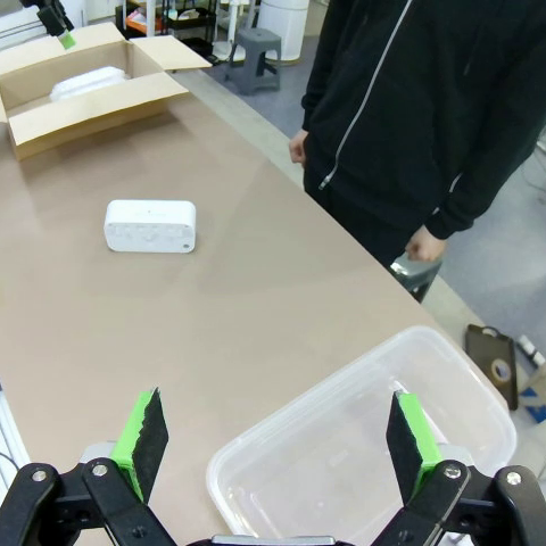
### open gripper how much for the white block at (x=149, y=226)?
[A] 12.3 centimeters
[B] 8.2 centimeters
B

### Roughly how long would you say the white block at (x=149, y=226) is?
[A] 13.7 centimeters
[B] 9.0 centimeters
A

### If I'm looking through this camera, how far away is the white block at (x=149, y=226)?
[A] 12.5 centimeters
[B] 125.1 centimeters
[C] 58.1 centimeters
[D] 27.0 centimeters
C

